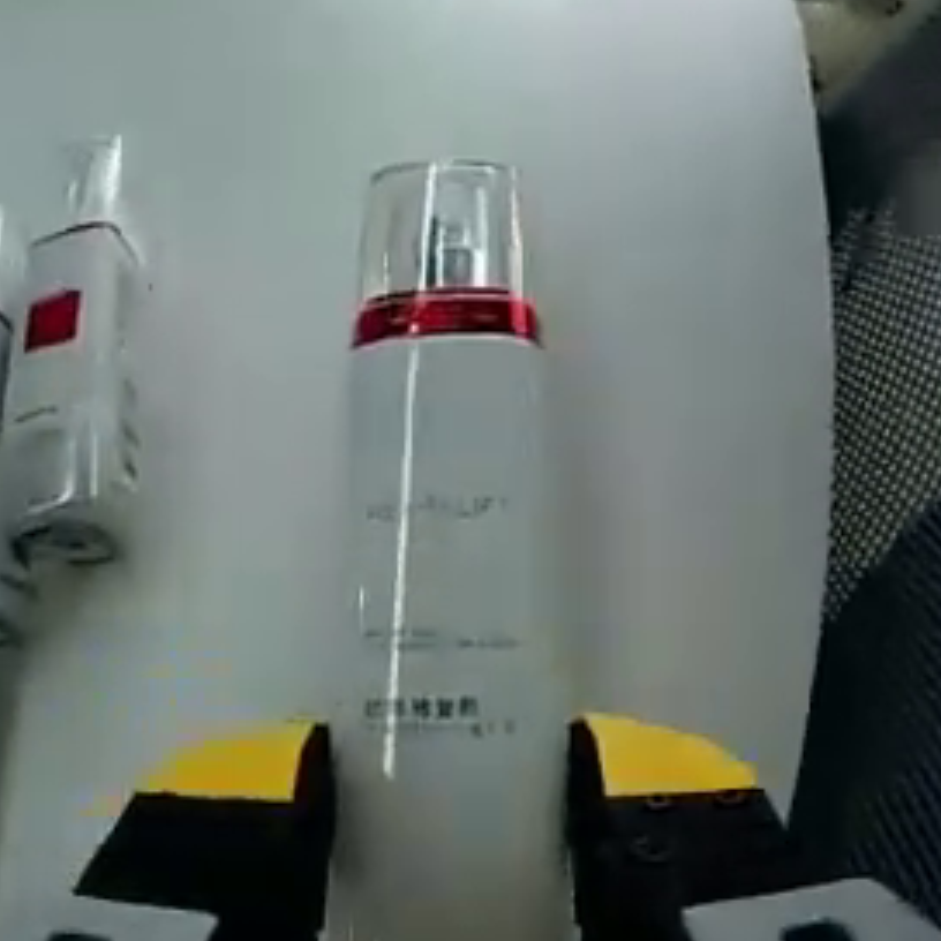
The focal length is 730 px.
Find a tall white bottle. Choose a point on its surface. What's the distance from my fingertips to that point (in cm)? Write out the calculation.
Where the fingertips would meet: at (417, 672), depth ≈ 12.4 cm
Tall white bottle: at (448, 883), depth ≈ 8.8 cm
Ahead = object depth - fingertip depth = 8.8 - 12.4 = -3.6 cm
Right of the fingertips ≈ 0.5 cm
Down from the fingertips ≈ 2.0 cm
Straight-line distance = √(ahead² + right² + down²) = √((-3.6)² + 0.5² + 2.0²) = 4.1 cm
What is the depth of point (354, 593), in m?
0.117
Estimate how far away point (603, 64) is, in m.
0.233
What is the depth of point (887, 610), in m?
0.138
